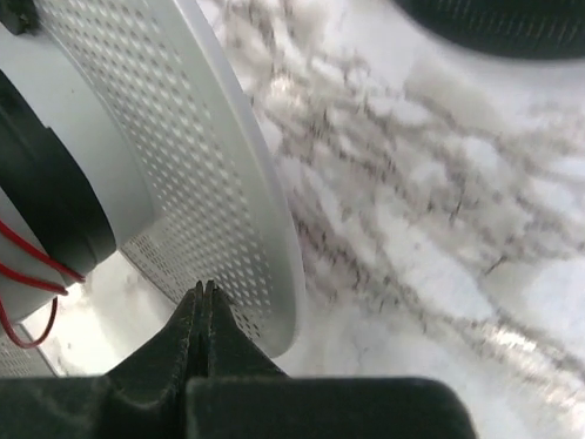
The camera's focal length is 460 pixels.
- In this picture, the grey perforated spool located at (123,14) is left of the gripper or right?
[a] left [b] right
- [a]
- distance camera the grey perforated spool located at (123,14)
[a] 146 millimetres [b] 84 millimetres
- [b]
